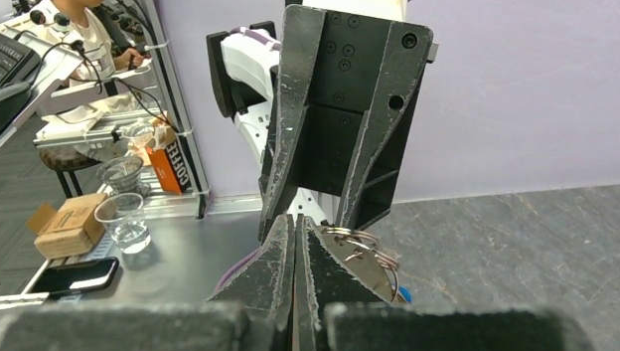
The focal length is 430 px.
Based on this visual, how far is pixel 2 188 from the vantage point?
9.175ft

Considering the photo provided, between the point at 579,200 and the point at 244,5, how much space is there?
705mm

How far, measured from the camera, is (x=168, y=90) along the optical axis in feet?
2.59

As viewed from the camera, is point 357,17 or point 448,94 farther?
point 448,94

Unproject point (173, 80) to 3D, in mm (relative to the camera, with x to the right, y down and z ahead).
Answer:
(-254, -177, 787)

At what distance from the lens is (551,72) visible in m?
0.78

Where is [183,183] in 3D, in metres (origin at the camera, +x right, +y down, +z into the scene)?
(-0.287, 0.018, 0.964)

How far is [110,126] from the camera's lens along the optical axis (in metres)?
1.30

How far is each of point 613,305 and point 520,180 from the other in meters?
0.35

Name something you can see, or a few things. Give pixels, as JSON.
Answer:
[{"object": "silver keyring", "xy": [357, 246]}]

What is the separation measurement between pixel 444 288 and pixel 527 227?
21.4 cm

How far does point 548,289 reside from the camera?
2.099ft

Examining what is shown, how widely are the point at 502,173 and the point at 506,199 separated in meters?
0.09

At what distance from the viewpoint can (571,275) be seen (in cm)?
65.8

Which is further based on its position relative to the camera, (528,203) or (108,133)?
(108,133)

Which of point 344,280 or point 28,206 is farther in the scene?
point 28,206

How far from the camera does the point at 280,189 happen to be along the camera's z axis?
0.618 ft

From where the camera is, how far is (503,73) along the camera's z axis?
782 mm
